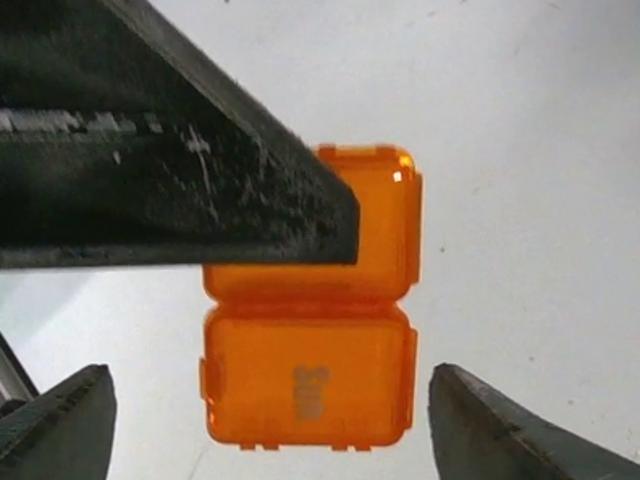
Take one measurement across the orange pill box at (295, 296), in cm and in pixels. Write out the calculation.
True size ≈ 3.6 cm
Edges: (208, 294), (399, 300)
Apparent size = √((399 − 208)² + (300 − 294)²) = 191 px
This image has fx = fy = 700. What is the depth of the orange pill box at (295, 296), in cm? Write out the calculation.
Distance = focal length × true size / apparent size = 700 × 3.6 / 191 = 13.2 cm
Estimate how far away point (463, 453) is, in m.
0.125
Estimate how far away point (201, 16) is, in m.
0.389
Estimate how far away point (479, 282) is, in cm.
29.2
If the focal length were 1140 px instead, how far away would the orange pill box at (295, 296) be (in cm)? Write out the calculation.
Distance = focal length × true size / apparent size = 1140 × 3.6 / 191 = 21.5 cm
